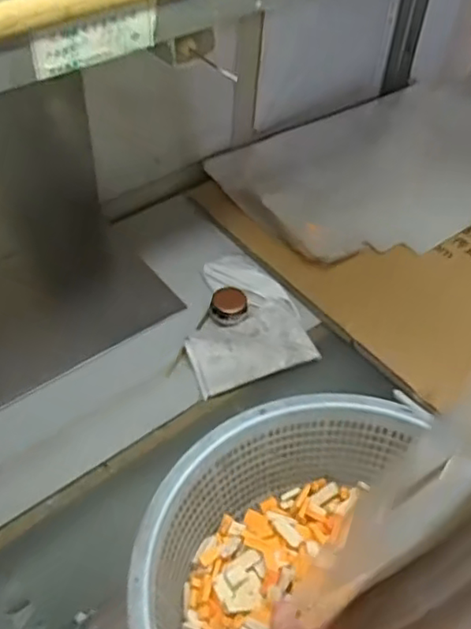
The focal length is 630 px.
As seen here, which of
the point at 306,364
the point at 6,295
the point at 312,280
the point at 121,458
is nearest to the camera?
the point at 121,458

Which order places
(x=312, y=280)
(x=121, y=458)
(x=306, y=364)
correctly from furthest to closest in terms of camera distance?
(x=312, y=280)
(x=306, y=364)
(x=121, y=458)

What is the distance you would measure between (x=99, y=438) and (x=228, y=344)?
14.8 cm

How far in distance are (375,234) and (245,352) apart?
0.746 feet

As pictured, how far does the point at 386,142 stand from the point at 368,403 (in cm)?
46.7

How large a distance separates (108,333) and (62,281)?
0.081 m

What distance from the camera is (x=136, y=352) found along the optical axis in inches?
23.34

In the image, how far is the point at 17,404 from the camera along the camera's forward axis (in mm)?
545

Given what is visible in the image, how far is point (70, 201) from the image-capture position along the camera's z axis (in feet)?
2.285

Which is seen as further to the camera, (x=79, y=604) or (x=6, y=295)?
(x=6, y=295)

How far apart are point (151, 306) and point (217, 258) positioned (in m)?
0.089

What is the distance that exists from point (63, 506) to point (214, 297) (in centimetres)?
24.3

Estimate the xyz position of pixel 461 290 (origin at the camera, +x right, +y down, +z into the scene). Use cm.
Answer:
(24.5, -2.5, 67.0)

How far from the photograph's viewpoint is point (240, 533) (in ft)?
1.529

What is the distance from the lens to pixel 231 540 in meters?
0.458

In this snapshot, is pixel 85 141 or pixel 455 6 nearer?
pixel 85 141

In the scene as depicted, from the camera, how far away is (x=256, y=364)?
1.922 ft

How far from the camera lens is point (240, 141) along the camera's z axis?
810 mm

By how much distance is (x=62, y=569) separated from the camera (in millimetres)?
473

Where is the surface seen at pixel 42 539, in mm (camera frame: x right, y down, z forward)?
(-151, 177, 487)

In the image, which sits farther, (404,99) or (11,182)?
(404,99)

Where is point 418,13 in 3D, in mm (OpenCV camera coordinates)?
(241, -394, 839)

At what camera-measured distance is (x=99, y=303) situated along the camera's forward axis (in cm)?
73.2
